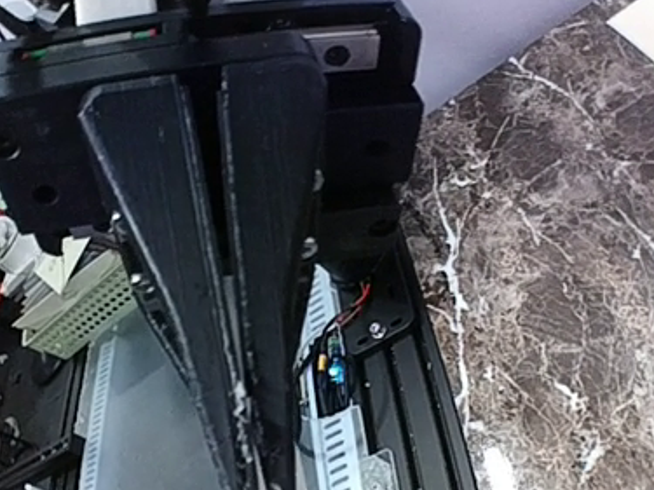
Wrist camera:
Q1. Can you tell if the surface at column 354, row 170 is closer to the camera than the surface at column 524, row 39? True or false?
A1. True.

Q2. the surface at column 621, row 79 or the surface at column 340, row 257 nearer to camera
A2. surface at column 340, row 257

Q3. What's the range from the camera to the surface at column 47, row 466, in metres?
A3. 0.708

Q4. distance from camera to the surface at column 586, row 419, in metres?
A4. 0.360

